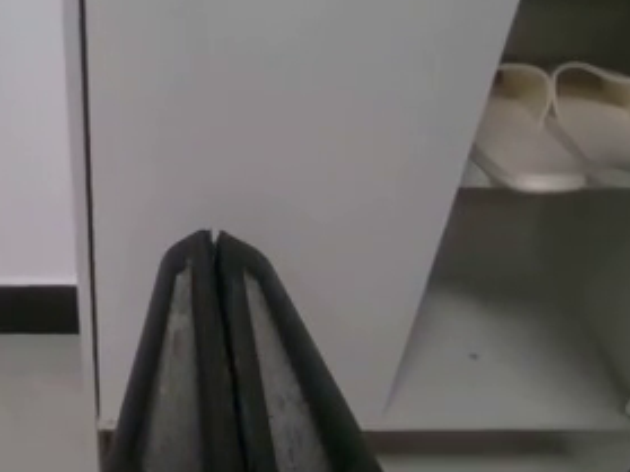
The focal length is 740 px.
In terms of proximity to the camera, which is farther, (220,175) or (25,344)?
(25,344)

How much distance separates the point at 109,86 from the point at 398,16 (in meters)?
0.156

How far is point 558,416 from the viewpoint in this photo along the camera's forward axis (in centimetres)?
67.4

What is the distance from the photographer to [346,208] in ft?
1.586

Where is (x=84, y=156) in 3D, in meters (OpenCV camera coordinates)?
(-0.131, -0.046, 0.415)

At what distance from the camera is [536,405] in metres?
0.678

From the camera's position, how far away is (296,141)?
0.447 meters

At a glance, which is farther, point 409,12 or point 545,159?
point 545,159

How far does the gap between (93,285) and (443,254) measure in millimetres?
447

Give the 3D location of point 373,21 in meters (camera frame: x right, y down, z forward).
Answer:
(0.028, -0.112, 0.415)

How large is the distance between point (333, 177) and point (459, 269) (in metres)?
0.376

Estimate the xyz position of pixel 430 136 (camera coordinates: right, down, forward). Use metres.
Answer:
(0.064, -0.057, 0.467)

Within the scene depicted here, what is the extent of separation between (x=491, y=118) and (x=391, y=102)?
19.4 centimetres

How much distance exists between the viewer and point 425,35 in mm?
427

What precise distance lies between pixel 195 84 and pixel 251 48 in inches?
1.39

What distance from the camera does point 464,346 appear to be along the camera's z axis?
2.359 feet

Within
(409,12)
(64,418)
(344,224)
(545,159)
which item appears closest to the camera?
(409,12)

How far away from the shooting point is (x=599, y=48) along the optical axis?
750mm

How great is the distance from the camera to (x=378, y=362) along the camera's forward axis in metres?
0.579

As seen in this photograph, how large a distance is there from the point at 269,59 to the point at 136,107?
7.6cm

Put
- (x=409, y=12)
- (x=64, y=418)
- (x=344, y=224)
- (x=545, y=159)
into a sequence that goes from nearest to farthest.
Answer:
(x=409, y=12) < (x=344, y=224) < (x=545, y=159) < (x=64, y=418)

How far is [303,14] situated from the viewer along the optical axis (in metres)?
0.402

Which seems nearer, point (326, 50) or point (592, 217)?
point (326, 50)
